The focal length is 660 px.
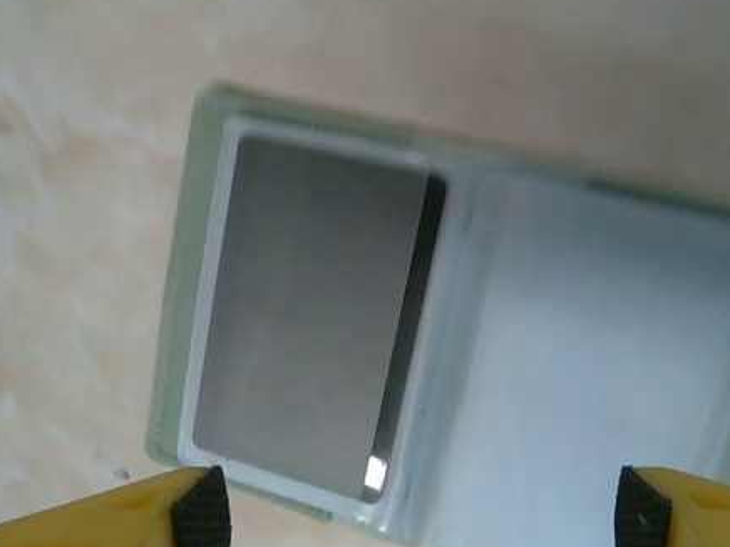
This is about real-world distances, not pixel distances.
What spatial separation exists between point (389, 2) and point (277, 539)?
0.15 m

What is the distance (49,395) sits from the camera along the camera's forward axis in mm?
208

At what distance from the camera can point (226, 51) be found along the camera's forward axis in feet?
0.56

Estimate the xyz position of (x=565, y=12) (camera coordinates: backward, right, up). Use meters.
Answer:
(-0.143, 0.045, 0.059)

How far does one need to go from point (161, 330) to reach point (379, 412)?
68 millimetres

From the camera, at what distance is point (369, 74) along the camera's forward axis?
0.16 metres

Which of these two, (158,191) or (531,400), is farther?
(158,191)

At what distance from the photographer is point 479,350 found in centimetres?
15.5

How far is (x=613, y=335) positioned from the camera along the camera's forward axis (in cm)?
14.4

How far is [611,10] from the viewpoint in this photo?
140 millimetres

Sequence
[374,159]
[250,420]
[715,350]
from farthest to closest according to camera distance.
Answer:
[250,420]
[374,159]
[715,350]

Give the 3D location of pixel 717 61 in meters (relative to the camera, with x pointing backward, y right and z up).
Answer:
(-0.135, 0.076, 0.046)

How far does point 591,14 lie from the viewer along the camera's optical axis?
14.2cm

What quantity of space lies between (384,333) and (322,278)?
2.1 centimetres

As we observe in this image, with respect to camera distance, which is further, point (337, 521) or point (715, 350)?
point (337, 521)

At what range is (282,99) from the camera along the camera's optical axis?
169 millimetres

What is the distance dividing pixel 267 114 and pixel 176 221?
0.04 meters
